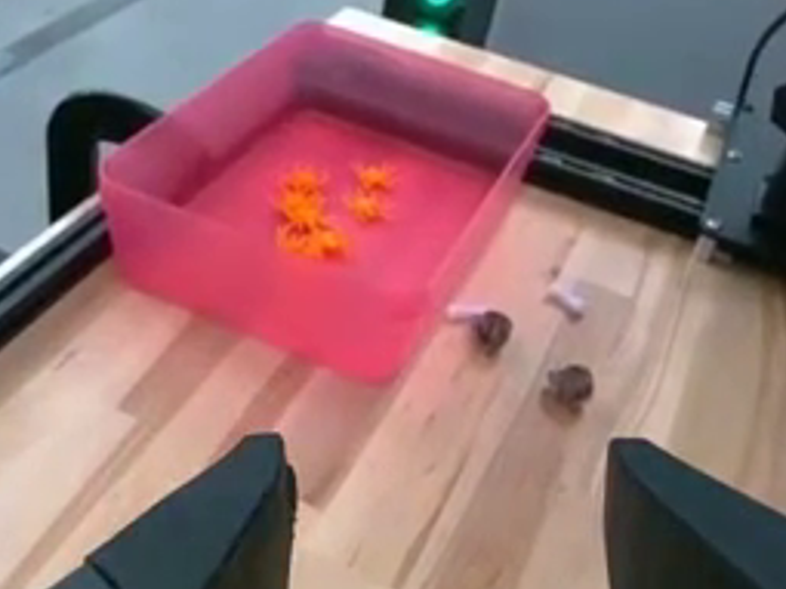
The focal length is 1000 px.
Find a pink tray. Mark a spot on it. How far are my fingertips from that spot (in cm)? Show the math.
Where the fingertips would meet: pixel (459, 491), depth ≈ 11.0 cm
Pink tray: pixel (337, 103), depth ≈ 71.9 cm
Ahead = object depth − fingertip depth = 71.9 − 11.0 = 60.9 cm
Right of the fingertips ≈ -3.1 cm
Down from the fingertips ≈ -17.2 cm
Distance = √(ahead² + right² + down²) = √(60.9² + (-3.1)² + (-17.2)²) = 63.4 cm
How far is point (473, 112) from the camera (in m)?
0.687
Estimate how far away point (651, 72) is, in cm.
158.5
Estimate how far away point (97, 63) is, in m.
2.598
